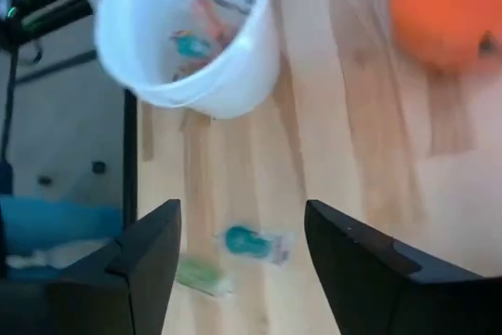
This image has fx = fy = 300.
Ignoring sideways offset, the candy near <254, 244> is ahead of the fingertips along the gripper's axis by 0.136 meters.
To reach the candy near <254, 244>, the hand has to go right.
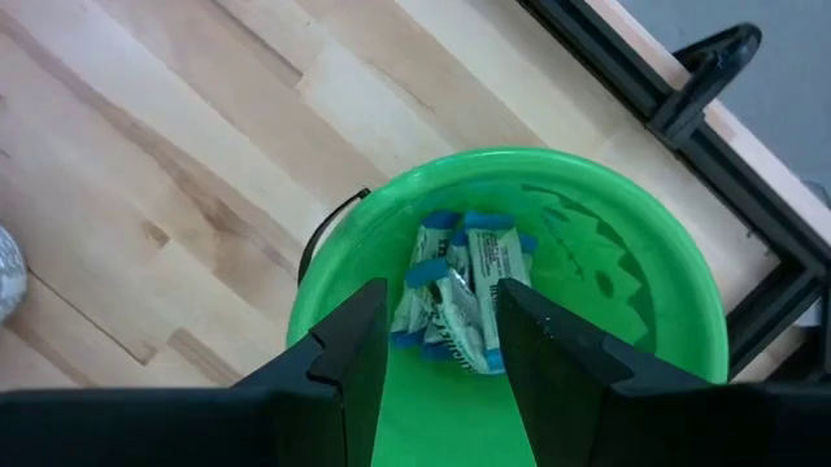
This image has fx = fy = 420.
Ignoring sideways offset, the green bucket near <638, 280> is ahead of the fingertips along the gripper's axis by 0.072 meters.
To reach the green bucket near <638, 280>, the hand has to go right.
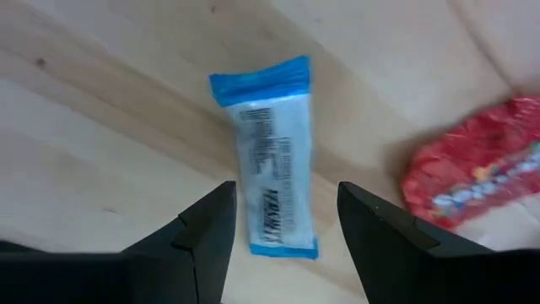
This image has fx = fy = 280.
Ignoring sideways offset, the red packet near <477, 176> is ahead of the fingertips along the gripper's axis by 0.021 meters.
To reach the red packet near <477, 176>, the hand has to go right.
